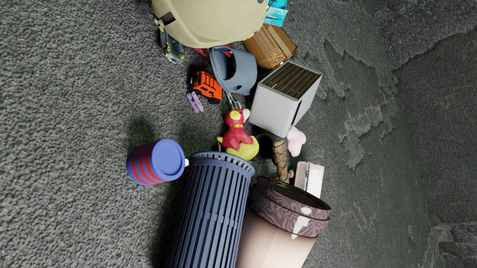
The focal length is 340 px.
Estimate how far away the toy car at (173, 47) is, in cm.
74.2
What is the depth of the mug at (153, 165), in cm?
63.8
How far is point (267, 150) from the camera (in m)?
0.896
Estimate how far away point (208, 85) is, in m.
0.778
